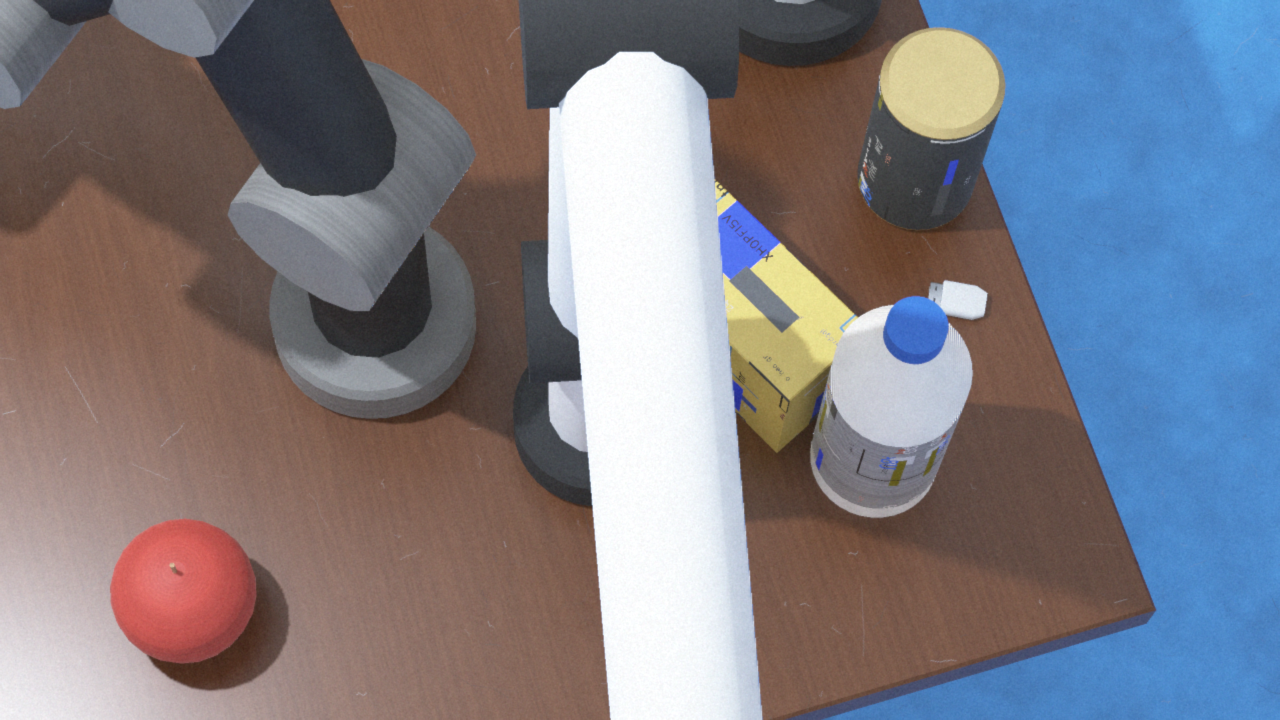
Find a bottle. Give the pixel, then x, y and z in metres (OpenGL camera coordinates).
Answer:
[890,407], at (0.123, -0.023, -1.304)

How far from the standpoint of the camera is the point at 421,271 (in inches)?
53.93

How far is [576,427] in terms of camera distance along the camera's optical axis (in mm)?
1376

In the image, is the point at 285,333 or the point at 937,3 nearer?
the point at 285,333

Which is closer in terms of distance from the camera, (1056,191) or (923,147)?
(923,147)

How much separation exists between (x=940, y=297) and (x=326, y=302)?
34.5 cm

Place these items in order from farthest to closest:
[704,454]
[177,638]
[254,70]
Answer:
[177,638] → [254,70] → [704,454]

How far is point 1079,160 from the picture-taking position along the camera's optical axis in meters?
2.21

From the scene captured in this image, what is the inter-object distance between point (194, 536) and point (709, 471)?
0.50m

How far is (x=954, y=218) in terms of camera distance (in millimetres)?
1496

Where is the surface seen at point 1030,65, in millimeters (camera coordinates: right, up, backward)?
(328, 247, -2239)

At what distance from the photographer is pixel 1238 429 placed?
212.3 centimetres

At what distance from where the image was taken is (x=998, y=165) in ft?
7.23

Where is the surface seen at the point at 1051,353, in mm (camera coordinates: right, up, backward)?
(227, 4, -1472)

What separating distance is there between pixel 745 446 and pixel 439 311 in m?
0.18

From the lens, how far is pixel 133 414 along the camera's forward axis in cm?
144.3

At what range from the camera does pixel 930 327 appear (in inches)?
50.14

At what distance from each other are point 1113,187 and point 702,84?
1314 millimetres
